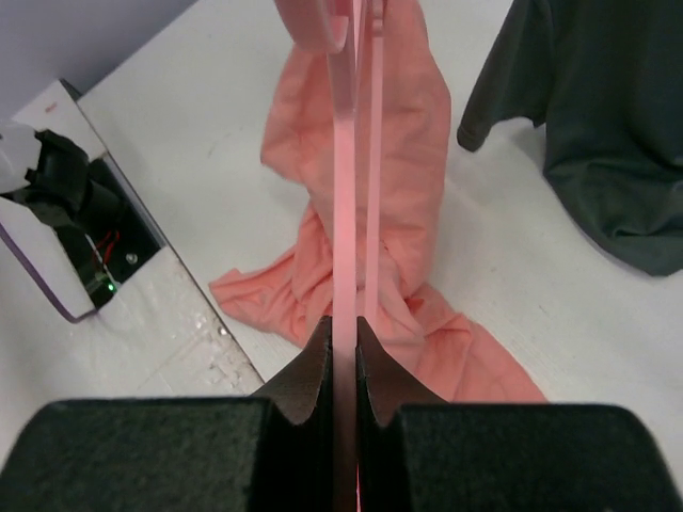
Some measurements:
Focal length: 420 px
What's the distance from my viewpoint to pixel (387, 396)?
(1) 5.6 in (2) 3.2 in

(2) 3.2 in

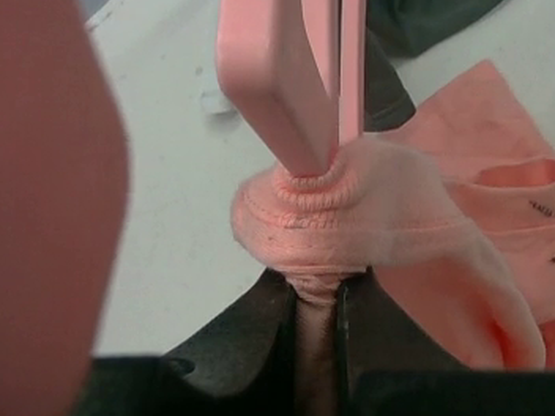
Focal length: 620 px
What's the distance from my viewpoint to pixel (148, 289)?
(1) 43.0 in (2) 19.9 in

(2) 19.9 in

